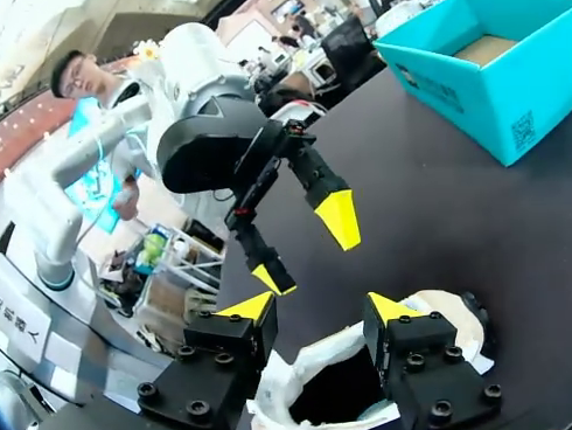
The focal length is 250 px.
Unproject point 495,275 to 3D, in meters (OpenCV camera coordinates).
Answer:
(0.204, 0.064, 0.173)

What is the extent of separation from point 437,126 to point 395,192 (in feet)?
0.48

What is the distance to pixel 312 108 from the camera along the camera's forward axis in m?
1.24

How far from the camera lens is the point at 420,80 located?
317 mm

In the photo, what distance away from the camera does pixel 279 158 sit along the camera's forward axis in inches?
7.18

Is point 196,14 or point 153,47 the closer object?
point 153,47

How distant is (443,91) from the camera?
10.41 inches

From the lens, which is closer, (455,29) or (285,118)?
(455,29)

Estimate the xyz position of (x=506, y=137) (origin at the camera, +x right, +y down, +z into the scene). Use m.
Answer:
(0.240, -0.085, 0.180)

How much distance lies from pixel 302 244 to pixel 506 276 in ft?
1.12

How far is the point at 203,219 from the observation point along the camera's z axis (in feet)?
2.99

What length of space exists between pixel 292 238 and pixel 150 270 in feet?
6.20

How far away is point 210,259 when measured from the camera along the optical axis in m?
2.27

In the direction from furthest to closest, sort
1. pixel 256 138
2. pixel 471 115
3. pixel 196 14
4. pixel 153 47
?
pixel 196 14, pixel 153 47, pixel 471 115, pixel 256 138

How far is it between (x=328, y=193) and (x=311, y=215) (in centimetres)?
32.6

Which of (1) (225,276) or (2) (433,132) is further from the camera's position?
(1) (225,276)

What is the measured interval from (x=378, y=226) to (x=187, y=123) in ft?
0.93

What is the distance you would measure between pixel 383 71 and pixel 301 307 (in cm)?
69.6

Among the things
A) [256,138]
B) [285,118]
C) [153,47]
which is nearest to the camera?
[256,138]

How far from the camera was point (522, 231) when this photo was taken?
0.542 feet

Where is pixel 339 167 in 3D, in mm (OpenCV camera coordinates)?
(111, -100, 505)

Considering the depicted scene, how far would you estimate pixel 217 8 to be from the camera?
16.164ft

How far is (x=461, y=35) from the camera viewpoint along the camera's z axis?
0.35 metres
